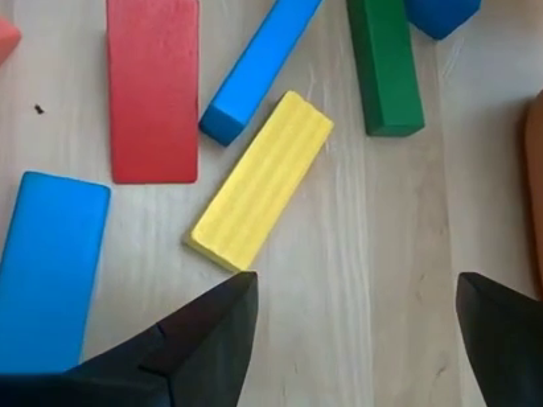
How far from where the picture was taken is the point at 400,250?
7.50 inches

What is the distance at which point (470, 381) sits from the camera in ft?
0.623

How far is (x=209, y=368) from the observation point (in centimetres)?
7.4

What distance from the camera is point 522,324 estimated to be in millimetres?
71

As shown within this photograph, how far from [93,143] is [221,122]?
4.5cm

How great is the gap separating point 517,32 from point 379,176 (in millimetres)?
145

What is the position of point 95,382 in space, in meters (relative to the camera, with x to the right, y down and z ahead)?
(-0.018, 0.018, 0.045)

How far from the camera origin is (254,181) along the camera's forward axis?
0.159 metres

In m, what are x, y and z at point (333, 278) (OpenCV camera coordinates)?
(0.026, 0.031, 0.177)

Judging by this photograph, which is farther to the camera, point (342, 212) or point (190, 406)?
point (342, 212)

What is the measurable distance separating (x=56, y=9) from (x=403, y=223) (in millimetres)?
161

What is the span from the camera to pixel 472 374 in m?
0.190

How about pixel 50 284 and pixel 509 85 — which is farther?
pixel 509 85

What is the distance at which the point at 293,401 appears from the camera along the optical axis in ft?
0.532

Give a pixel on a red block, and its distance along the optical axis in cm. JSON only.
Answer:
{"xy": [151, 81], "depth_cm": 15.1}

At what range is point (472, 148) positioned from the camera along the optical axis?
0.712ft

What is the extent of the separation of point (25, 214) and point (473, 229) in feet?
0.620

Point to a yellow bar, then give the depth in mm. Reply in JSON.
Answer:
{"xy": [262, 179], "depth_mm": 160}

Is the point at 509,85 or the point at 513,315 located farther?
the point at 509,85
